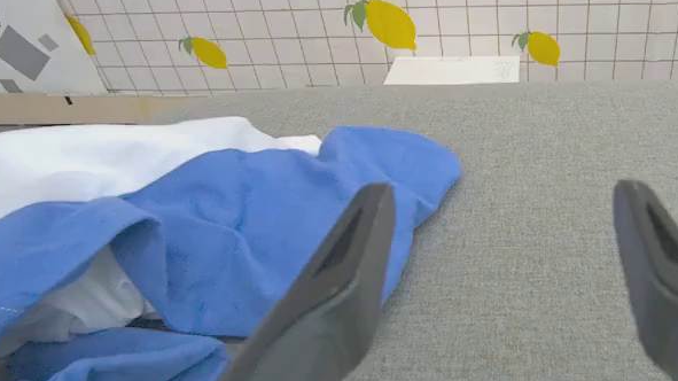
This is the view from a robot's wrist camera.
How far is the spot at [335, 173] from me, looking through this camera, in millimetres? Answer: 293 millimetres
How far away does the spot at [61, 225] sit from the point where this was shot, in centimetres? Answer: 25 centimetres
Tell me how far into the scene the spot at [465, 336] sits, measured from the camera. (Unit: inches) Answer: 10 inches
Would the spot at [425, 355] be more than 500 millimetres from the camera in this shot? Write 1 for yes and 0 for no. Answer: 0
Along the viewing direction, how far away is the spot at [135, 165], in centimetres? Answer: 30 centimetres
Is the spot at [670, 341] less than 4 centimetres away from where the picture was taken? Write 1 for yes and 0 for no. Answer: 0
